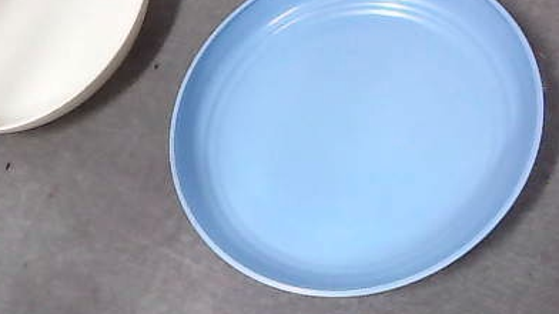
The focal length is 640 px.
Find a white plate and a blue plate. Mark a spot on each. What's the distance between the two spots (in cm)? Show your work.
White plate: at (24, 9), depth: about 47.4 cm
Blue plate: at (357, 119), depth: about 37.1 cm
Difference in the image plane: about 24.7 cm
Depth difference = 47.4 - 37.1 = 10.3 cm
Total distance = sqrt(difference in the image plane^2 + depth difference^2) = sqrt(24.7^2 + 10.3^2) = 26.8 cm
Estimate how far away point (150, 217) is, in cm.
39.7
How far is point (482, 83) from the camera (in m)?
0.352
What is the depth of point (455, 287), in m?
0.331
